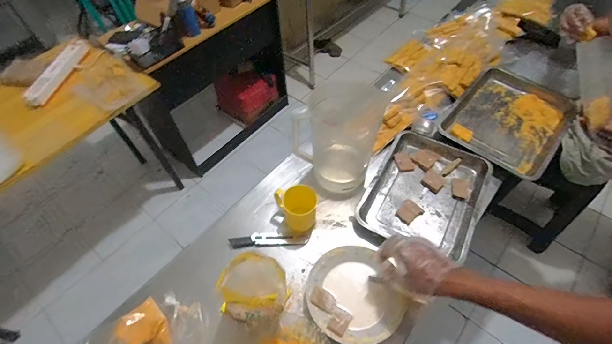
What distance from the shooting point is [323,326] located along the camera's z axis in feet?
1.983

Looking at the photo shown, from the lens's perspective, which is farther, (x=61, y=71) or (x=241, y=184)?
(x=241, y=184)

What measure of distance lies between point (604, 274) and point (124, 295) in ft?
8.248

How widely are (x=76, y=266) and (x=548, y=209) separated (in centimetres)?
246.7

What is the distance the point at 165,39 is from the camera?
1317mm

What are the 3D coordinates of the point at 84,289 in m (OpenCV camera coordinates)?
(-1.245, 0.660, 1.776)

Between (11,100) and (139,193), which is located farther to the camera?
(139,193)

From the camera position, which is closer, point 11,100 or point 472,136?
point 472,136

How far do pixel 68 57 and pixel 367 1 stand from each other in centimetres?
208.3

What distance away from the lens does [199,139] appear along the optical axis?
74.99 inches

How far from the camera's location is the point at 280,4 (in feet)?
7.080

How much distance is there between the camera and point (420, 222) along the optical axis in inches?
30.57

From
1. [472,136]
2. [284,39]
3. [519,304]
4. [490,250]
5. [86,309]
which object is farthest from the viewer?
[284,39]

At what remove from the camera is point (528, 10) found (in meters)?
1.234

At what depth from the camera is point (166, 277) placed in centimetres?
78.0

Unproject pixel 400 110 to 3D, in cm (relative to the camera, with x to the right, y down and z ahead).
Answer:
(27.6, -17.9, 91.8)

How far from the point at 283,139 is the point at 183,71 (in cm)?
68.1

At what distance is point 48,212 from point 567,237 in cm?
262.1

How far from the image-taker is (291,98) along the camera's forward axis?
215.5 cm

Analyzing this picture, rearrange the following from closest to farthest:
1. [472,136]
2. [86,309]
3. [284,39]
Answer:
1. [472,136]
2. [86,309]
3. [284,39]

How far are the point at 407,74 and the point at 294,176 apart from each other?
1.734 ft

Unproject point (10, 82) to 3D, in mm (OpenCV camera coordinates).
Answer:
(-1203, -363, 1283)

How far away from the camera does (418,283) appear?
53.7 centimetres
